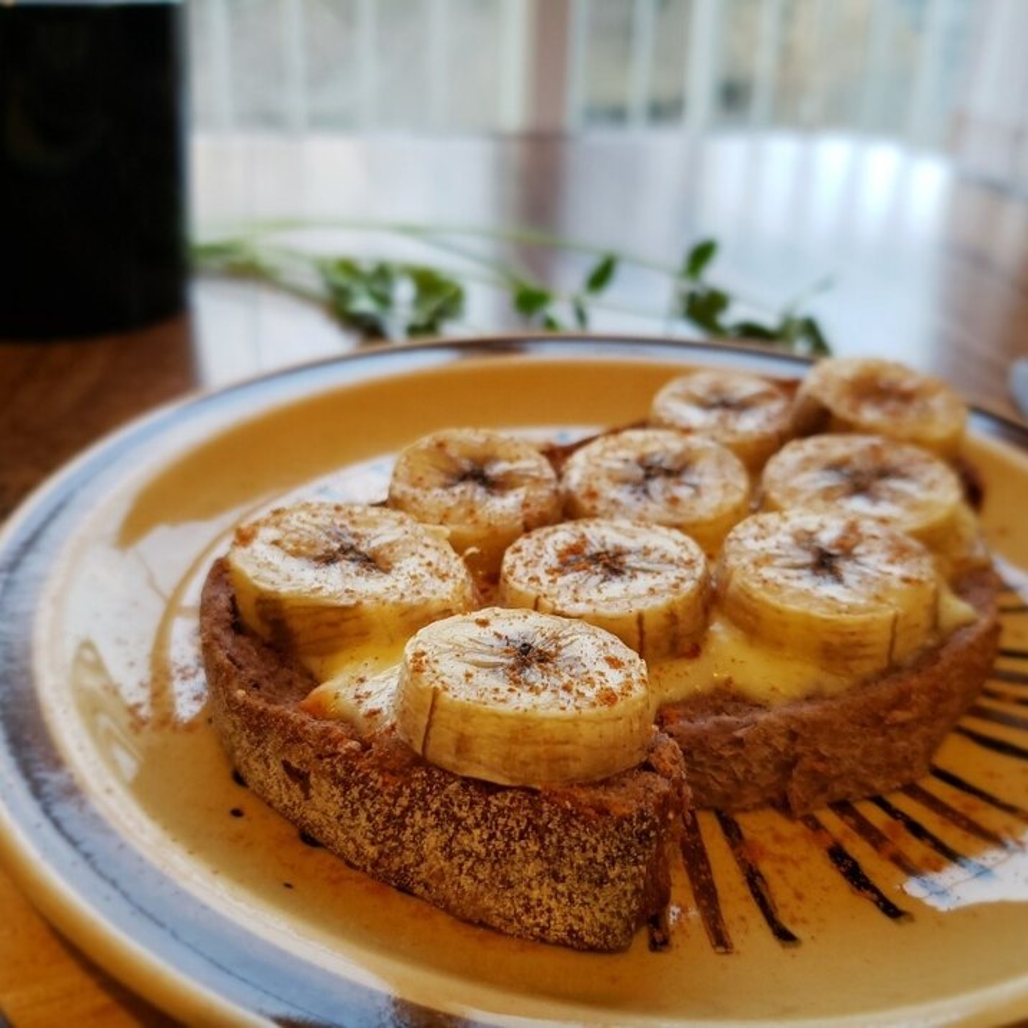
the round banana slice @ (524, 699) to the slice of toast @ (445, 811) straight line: 0.018 metres
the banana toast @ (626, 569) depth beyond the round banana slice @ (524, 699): 0.039 metres
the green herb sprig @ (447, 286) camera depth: 0.408 metres
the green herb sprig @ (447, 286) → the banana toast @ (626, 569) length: 0.165 metres
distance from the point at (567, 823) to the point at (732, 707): 0.040 metres
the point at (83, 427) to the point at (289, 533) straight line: 0.109 metres
